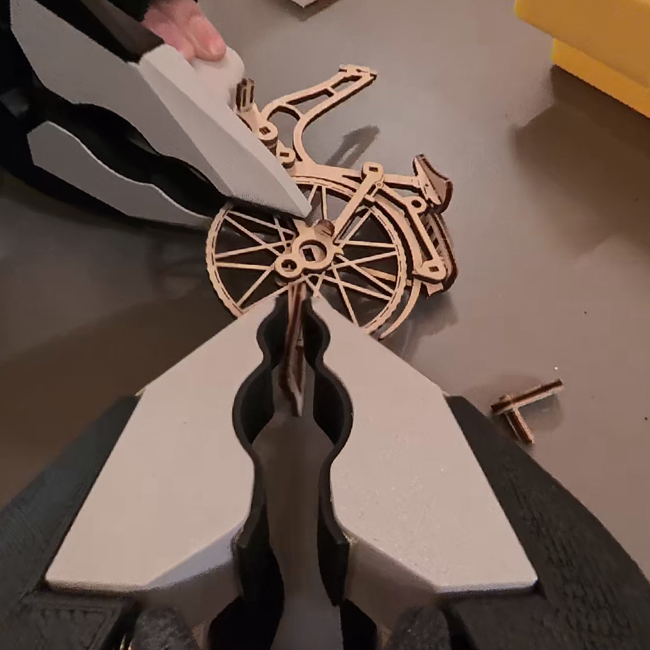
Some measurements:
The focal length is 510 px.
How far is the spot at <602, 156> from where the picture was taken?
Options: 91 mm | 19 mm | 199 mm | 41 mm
199 mm
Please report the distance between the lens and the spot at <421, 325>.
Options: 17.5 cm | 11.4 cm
17.5 cm
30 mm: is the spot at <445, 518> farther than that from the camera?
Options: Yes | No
Yes
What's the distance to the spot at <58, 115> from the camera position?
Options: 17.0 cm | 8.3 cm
17.0 cm
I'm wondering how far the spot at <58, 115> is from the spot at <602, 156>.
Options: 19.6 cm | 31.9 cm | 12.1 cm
19.6 cm
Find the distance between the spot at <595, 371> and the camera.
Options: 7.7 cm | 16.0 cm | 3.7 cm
16.0 cm
